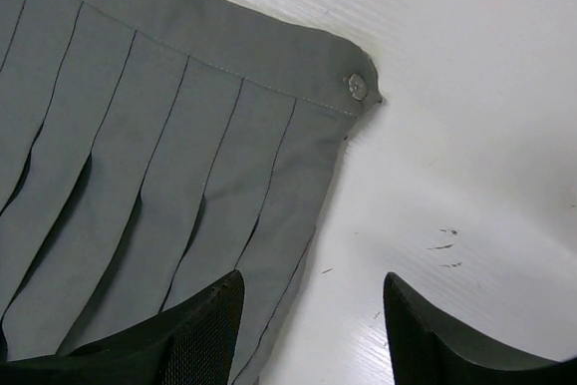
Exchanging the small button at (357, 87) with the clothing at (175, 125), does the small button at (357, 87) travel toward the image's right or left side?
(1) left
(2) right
(1) left
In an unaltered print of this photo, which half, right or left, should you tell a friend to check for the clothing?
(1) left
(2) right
(1) left
